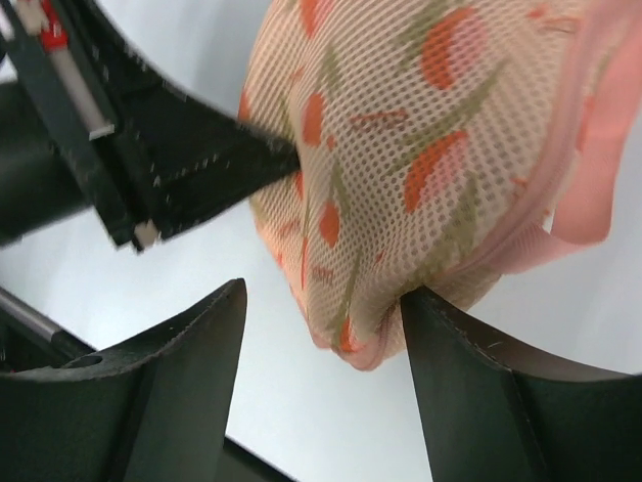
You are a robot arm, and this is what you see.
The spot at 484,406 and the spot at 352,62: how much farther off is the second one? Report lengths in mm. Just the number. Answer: 86
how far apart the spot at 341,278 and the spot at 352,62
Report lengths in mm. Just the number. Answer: 86
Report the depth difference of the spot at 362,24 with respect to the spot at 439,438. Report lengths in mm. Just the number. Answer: 58
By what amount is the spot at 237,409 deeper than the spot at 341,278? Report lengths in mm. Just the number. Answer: 106
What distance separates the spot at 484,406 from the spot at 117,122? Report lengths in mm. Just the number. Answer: 152
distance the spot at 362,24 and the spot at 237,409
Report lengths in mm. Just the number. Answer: 236
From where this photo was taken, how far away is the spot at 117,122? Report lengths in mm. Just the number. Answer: 150
